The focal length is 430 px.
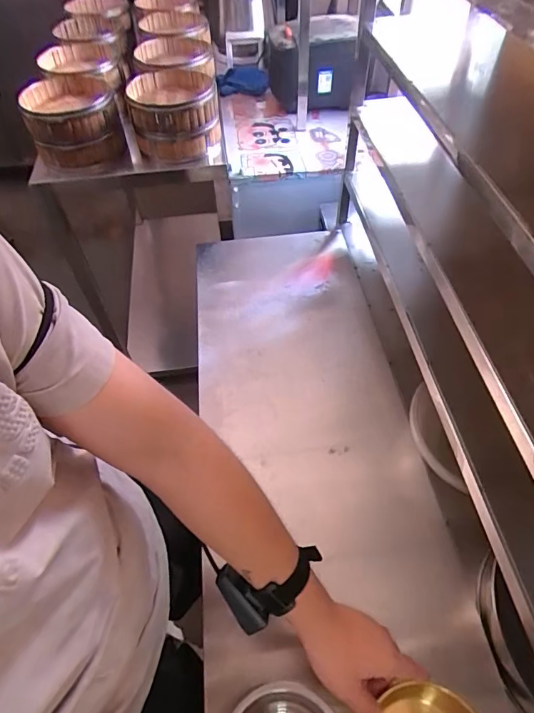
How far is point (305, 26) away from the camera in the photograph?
1321 mm

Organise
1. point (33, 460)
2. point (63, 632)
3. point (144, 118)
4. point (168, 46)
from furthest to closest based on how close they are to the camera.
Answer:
point (168, 46) → point (144, 118) → point (63, 632) → point (33, 460)

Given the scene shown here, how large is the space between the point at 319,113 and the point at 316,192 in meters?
0.464

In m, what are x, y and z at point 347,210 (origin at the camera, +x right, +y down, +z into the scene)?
(0.238, -0.433, 1.272)

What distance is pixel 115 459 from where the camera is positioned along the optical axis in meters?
0.363

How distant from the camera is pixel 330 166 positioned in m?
1.325

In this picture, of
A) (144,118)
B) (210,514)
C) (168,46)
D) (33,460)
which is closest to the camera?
(33,460)

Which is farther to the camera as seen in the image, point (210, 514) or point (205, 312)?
point (205, 312)

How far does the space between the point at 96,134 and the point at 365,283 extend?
2.420 feet

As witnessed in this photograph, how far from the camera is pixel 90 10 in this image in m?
1.397

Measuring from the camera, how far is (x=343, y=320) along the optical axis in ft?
3.418

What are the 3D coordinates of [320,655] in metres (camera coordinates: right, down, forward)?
(0.055, 0.303, 0.435)

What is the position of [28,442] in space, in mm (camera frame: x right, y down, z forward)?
(-142, 51, 255)

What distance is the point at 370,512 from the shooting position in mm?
782

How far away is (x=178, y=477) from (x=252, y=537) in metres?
0.095

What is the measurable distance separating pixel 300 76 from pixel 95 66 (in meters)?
0.694

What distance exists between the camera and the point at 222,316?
1054mm

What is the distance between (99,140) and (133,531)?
0.955 m

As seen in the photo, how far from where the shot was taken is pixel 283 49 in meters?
1.482

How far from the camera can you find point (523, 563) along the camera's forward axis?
0.640 m

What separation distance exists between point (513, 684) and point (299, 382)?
0.566m

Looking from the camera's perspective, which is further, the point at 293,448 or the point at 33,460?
the point at 293,448

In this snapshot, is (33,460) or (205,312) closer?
(33,460)
